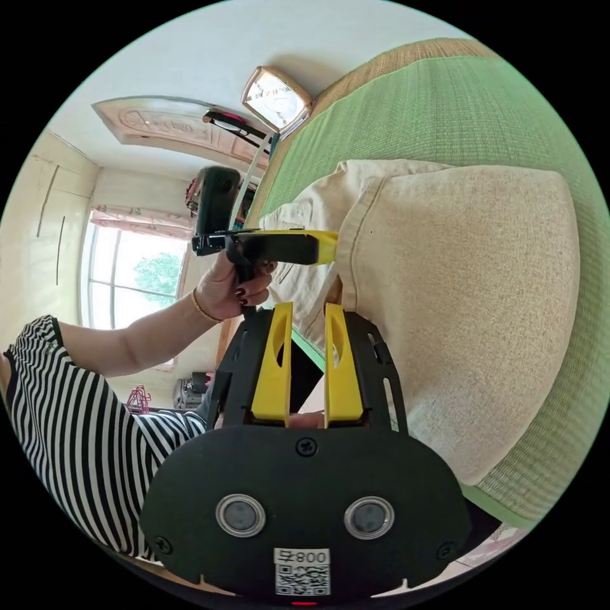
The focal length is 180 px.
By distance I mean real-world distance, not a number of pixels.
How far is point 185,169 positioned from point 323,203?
298.5 cm

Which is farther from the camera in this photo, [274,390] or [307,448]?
[274,390]

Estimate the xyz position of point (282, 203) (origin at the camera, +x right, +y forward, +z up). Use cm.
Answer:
(-8.7, 54.9, 36.3)

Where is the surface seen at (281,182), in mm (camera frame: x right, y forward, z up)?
(-106, 615, 513)

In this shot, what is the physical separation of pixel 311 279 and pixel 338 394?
268 mm

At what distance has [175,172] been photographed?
1.847 metres

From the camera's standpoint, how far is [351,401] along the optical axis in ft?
0.211

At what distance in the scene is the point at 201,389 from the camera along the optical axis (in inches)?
120.84

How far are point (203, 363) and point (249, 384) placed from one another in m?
4.253

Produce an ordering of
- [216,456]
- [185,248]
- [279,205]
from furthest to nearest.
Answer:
[185,248] → [279,205] → [216,456]

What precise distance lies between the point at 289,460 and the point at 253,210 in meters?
1.097

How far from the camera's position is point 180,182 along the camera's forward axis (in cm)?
214.7

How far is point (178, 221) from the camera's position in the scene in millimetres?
2421

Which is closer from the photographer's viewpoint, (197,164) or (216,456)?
(216,456)

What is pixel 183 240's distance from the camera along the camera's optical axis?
2621 millimetres

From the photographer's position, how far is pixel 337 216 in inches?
11.15

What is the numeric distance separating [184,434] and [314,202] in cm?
56.3

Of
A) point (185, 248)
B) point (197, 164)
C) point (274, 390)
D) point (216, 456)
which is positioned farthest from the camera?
point (185, 248)

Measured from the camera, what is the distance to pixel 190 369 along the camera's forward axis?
3.348 metres

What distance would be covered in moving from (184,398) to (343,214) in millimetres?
4141

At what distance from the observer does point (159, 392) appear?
9.849ft

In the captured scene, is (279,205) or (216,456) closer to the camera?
(216,456)

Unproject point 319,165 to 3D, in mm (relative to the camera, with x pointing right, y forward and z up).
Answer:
(33, 389, 386)
